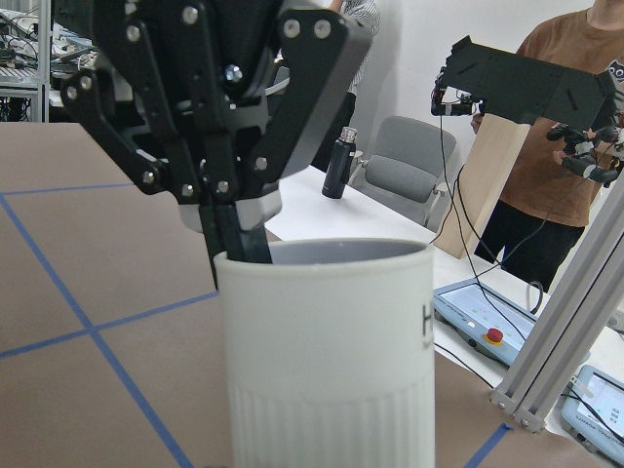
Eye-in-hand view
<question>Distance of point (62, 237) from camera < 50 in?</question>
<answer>Yes</answer>
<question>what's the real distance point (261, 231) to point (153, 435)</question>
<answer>I get 13.9 in.</answer>
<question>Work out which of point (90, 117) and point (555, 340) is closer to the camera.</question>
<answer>The closer one is point (90, 117).</answer>
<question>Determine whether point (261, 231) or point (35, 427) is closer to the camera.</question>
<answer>Point (261, 231) is nearer the lens.</answer>
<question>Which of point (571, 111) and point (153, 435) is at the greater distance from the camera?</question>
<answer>The more distant is point (571, 111).</answer>
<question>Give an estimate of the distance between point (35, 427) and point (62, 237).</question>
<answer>About 14.5 in.</answer>
